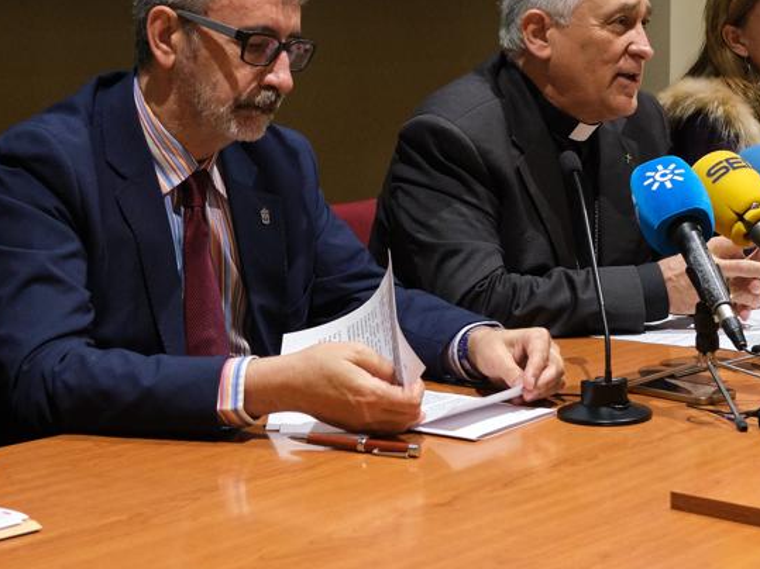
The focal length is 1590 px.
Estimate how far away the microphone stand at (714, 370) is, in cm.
200.8
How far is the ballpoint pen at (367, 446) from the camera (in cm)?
193.2
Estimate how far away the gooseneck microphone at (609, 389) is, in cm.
207.8
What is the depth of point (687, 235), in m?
1.990
